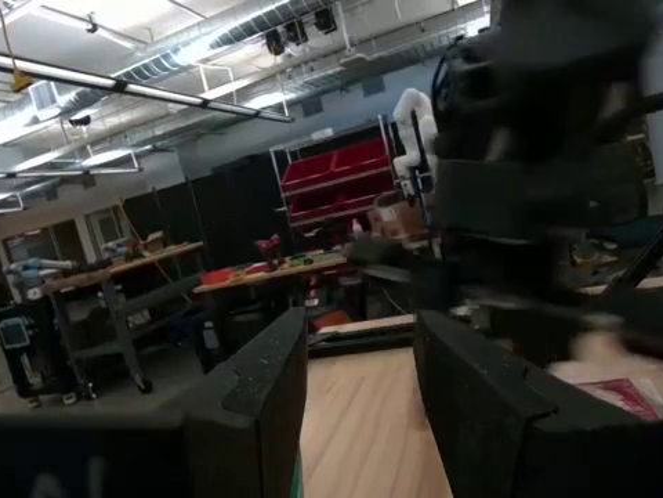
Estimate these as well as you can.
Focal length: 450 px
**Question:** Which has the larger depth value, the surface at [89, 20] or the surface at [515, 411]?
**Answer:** the surface at [89, 20]

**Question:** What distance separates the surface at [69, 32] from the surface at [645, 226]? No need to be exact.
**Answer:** 4.7 metres

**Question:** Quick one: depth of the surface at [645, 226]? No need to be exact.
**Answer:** 3.1 metres

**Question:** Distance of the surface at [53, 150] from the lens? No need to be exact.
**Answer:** 5.4 metres

